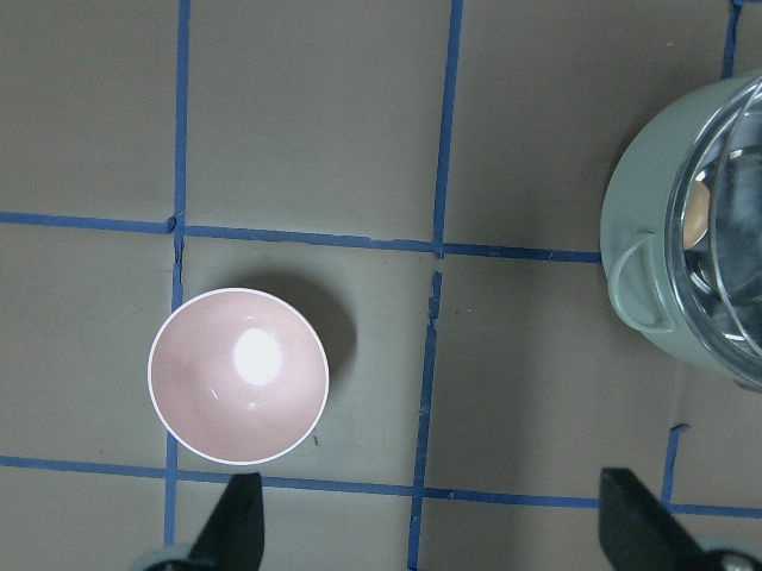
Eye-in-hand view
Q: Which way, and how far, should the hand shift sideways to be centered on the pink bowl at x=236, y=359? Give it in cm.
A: 15.3cm to the left
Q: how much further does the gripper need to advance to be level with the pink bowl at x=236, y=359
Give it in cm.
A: 34.9cm
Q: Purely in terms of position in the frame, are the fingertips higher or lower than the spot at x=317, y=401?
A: lower
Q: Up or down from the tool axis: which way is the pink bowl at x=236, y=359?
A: down
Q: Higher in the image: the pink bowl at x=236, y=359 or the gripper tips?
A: the pink bowl at x=236, y=359
